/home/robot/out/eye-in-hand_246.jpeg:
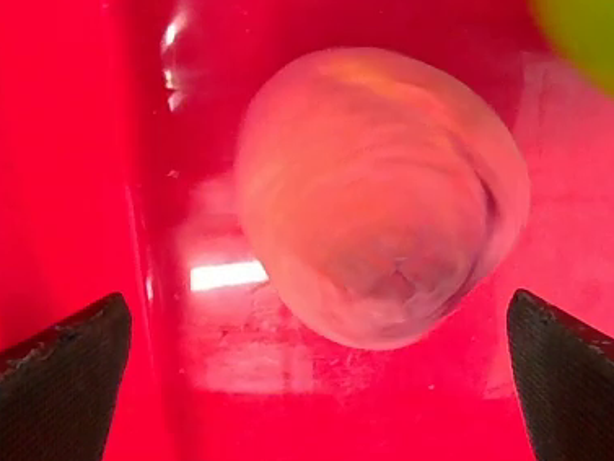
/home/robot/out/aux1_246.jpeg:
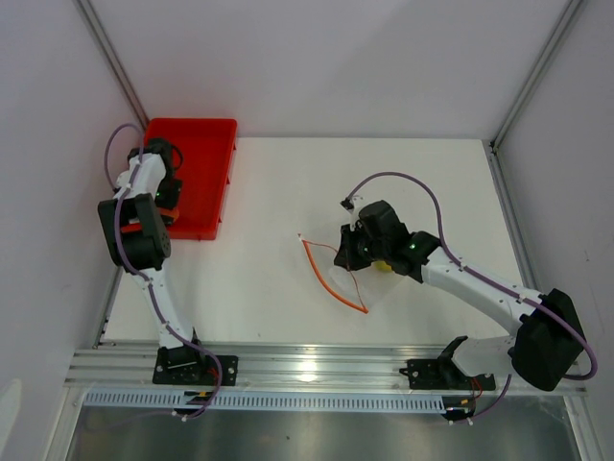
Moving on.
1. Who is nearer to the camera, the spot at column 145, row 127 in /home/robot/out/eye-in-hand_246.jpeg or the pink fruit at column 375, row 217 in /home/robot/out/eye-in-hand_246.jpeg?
The pink fruit at column 375, row 217 in /home/robot/out/eye-in-hand_246.jpeg is closest.
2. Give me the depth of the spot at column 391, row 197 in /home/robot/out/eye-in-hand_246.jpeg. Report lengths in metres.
That's 0.138 m.
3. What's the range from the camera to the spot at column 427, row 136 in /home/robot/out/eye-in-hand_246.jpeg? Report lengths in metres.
0.141 m from the camera.
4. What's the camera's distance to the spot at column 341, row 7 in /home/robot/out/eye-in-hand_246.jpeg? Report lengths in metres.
The depth is 0.162 m.
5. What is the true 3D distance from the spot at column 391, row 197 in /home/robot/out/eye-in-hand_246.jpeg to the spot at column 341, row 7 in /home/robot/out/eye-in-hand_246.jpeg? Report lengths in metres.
Straight line: 0.057 m.
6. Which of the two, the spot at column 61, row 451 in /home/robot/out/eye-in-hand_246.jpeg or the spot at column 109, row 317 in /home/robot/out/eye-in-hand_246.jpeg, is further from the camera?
It's the spot at column 109, row 317 in /home/robot/out/eye-in-hand_246.jpeg.
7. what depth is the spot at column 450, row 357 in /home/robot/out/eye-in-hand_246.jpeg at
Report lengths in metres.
Roughly 0.208 m from the viewpoint.
